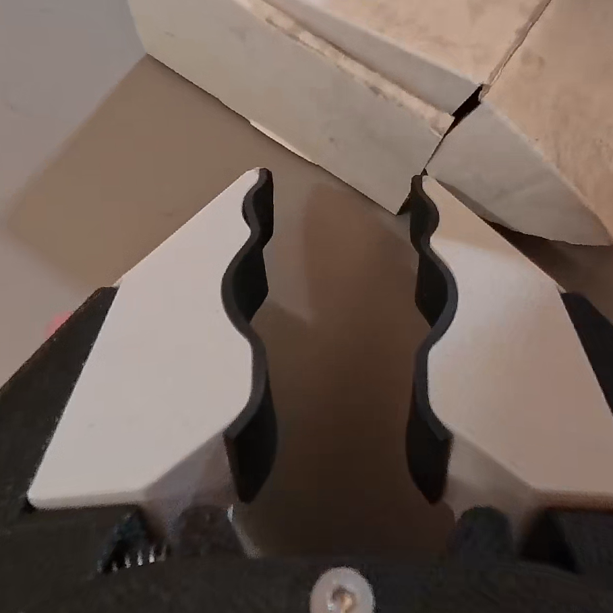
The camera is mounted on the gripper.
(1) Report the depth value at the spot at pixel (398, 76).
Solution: Approximately 130mm.
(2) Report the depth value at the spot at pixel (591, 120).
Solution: Approximately 129mm.
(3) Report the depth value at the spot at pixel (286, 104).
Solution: Approximately 158mm.
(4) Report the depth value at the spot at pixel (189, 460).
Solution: Approximately 71mm.
